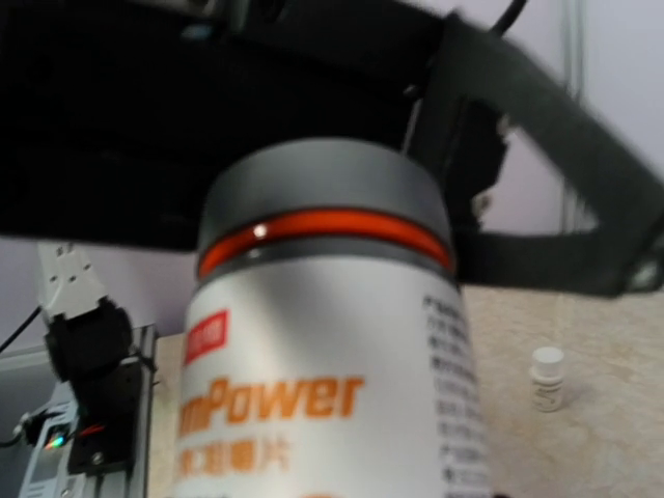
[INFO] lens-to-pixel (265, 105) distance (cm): 11.7
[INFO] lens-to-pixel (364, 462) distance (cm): 6.2
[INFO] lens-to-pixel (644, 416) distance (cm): 46.4
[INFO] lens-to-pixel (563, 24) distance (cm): 80.1
